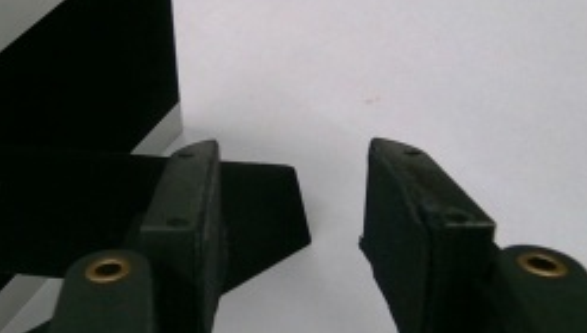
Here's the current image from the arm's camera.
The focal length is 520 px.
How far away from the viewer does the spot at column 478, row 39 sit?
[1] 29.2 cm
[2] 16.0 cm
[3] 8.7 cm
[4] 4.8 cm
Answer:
[1]
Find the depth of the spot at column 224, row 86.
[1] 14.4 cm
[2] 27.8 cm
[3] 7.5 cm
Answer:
[2]
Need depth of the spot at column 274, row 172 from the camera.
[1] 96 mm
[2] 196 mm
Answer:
[2]
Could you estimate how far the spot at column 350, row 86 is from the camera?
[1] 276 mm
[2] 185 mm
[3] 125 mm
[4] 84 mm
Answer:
[1]
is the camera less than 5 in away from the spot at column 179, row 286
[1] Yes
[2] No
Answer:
[1]
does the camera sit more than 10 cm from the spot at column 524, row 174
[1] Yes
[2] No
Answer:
[1]
